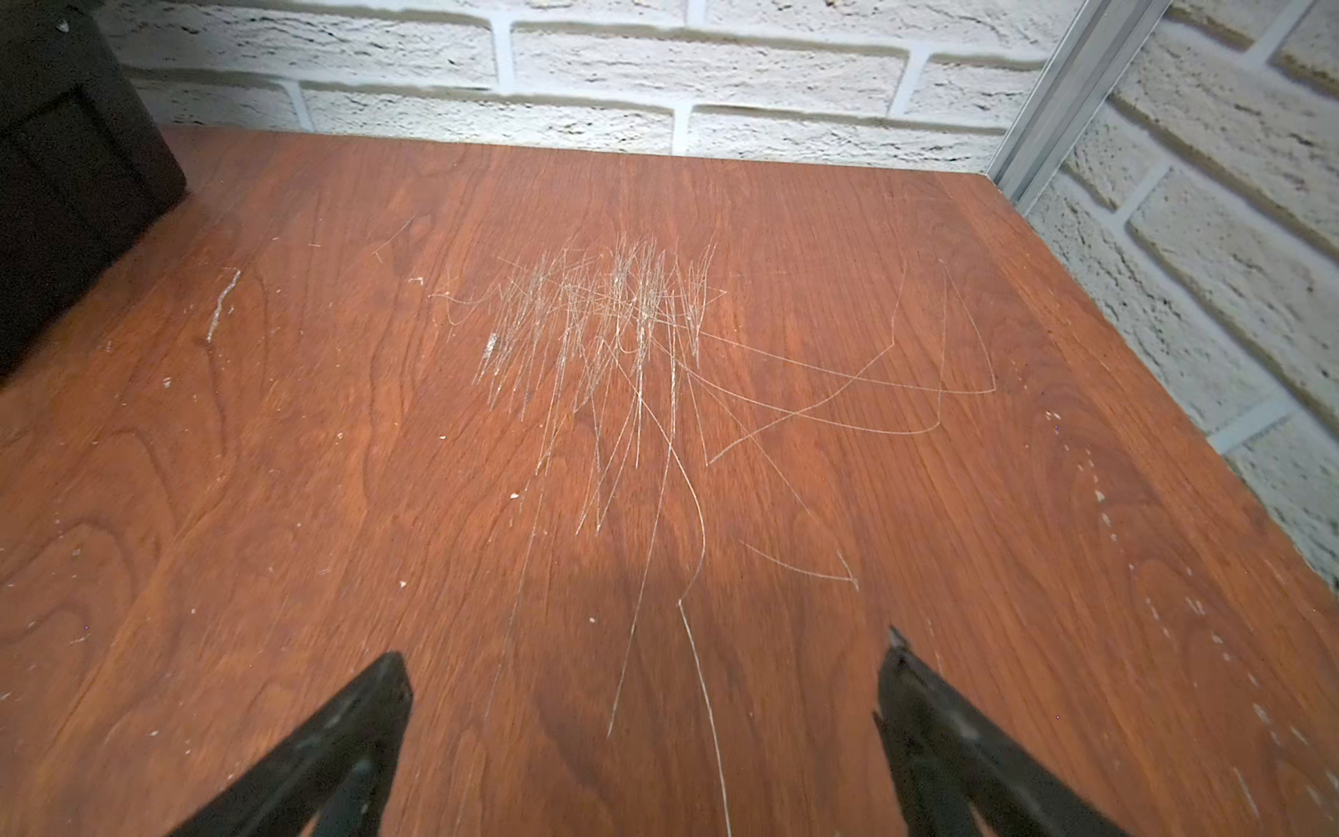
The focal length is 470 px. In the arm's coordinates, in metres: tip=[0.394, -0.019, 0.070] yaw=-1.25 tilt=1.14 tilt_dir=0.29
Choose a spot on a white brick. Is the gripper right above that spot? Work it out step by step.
White brick: pixel (565, 59)
Going straight down, the gripper lands at: (647, 725)
Gap right in the image ≈ -0.067 m
Gap up in the image ≈ 0.372 m
Image right, in the arm's axes = (cos(yaw), sin(yaw)) = (cos(-1.25), sin(-1.25)) = (0.315, -0.949)
Image up, in the arm's axes = (-sin(yaw), cos(yaw)) = (0.949, 0.315)
Move = gap right · image right + gap up · image up = -0.067 · (0.315, -0.949) + 0.372 · (0.949, 0.315) = (0.332, 0.181) m
Goal = tip + move = (0.394, -0.019) + (0.332, 0.181) = (0.726, 0.162) m
Length of the move = √(0.332² + 0.181²) = 0.378 m
Lined up (within 0.02 m)? 0.378 ≥ 0.02, so no
